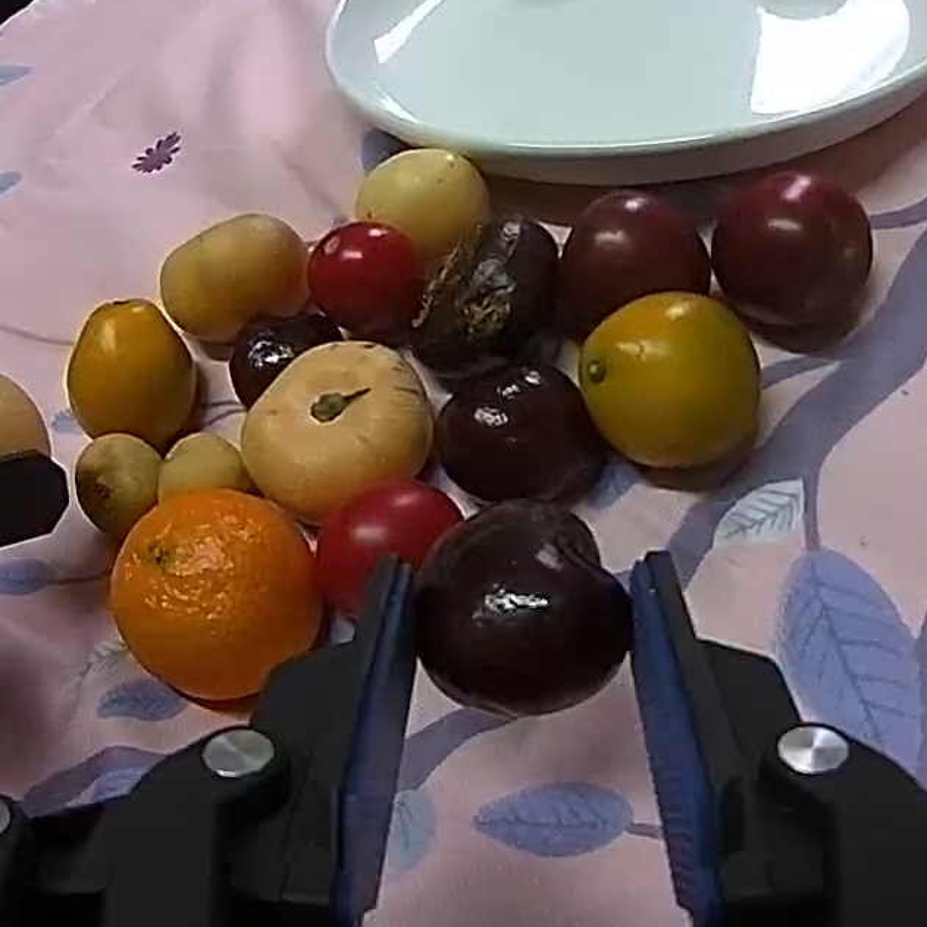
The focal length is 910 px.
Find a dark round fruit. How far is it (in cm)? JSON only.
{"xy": [511, 437], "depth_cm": 19.6}
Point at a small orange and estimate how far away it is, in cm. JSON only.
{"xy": [210, 583], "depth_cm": 16.9}
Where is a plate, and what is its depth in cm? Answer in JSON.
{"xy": [707, 53], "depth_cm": 32.1}
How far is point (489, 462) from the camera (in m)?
0.20
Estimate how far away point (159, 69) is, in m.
0.43
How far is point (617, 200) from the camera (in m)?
0.22
